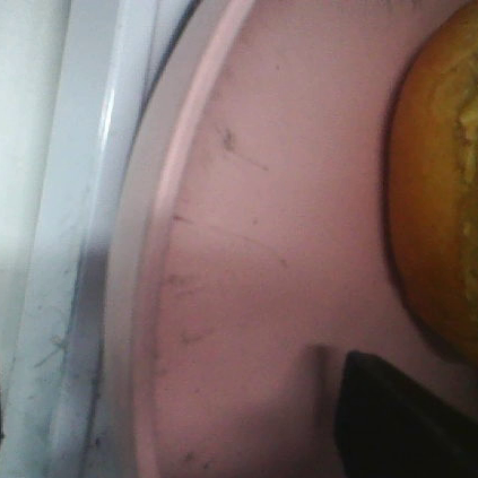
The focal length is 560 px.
**So if I just push forward from here, do I pass within 50 mm of the bun at (465, 102)? True or false?**
false

**Ignoring left-right and up-down, how far ahead of the fingers along the gripper's axis is the bun at (465, 102)?**
29 mm

